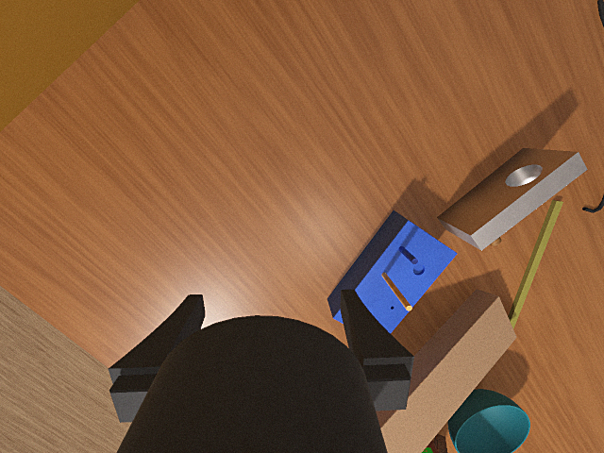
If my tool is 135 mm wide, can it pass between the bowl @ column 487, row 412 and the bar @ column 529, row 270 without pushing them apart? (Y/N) N
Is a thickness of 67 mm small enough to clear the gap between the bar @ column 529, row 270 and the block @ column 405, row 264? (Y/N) Y
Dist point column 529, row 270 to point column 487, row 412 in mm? 240
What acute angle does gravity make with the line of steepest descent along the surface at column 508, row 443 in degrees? 7
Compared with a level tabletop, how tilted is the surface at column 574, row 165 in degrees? 0
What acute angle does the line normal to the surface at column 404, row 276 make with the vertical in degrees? 0
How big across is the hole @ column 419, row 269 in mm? 14
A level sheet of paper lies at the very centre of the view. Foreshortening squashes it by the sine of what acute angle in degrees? 71
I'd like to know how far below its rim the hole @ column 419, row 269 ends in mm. 4
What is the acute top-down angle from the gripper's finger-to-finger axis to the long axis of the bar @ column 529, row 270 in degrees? 82
